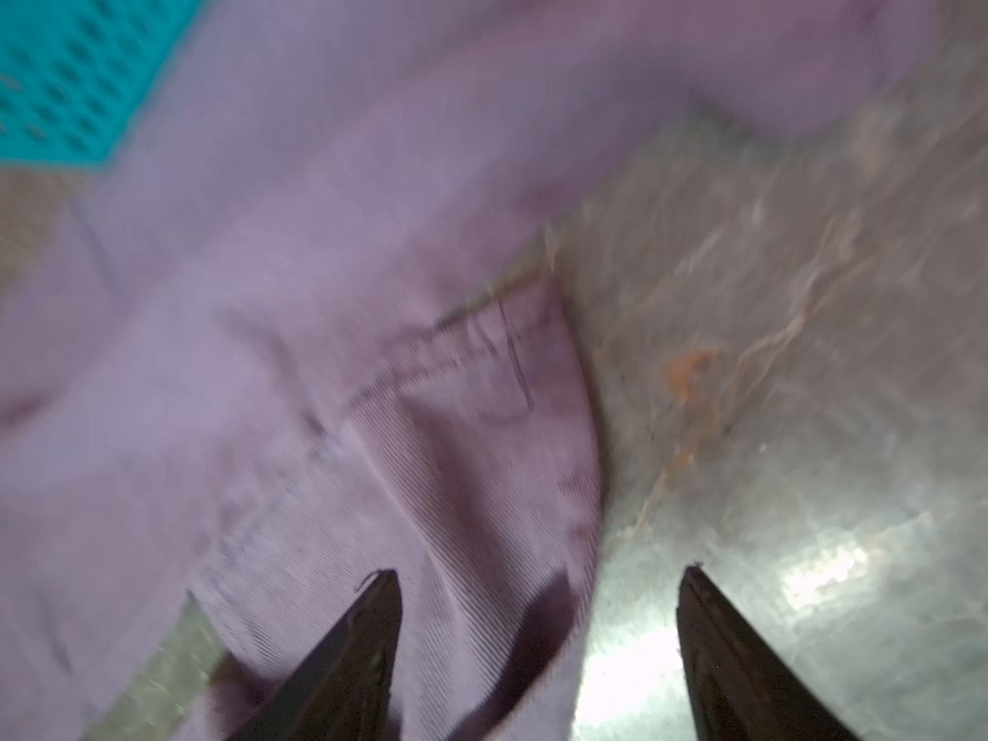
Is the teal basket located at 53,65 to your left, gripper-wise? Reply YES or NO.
YES.
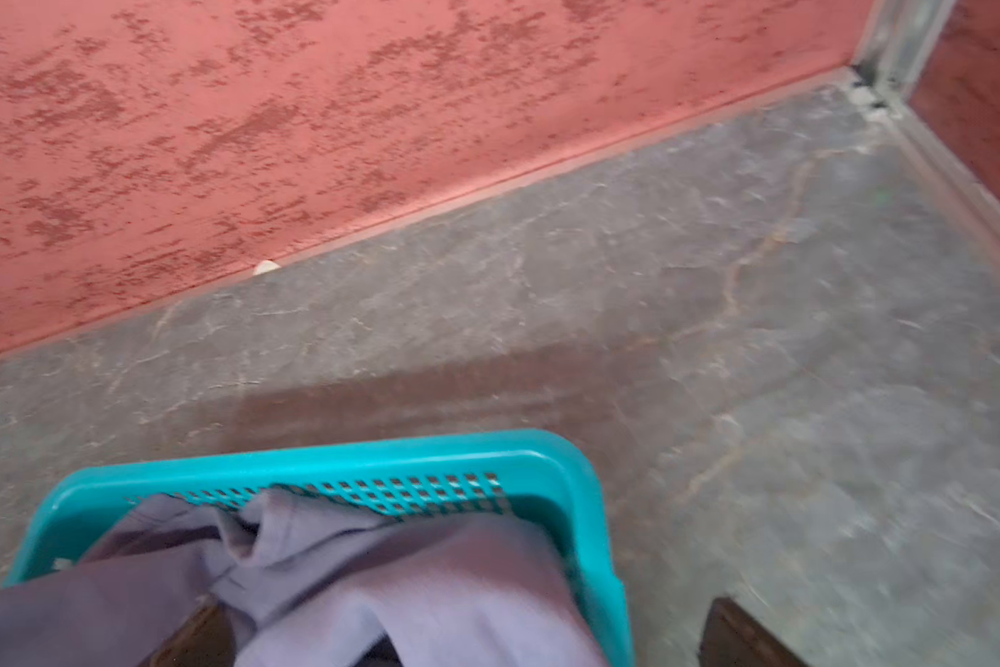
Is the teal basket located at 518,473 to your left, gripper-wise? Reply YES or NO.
NO.
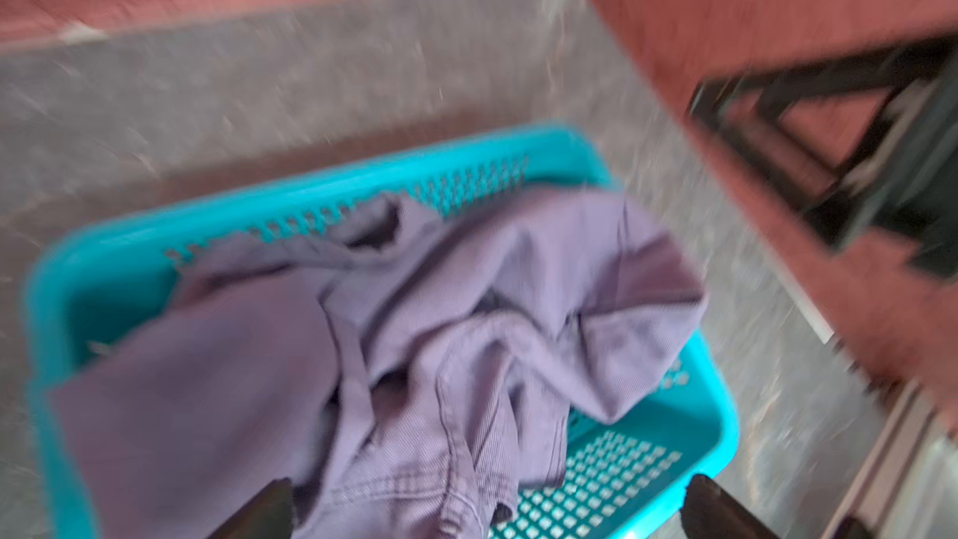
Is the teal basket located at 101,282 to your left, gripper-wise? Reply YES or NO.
YES.
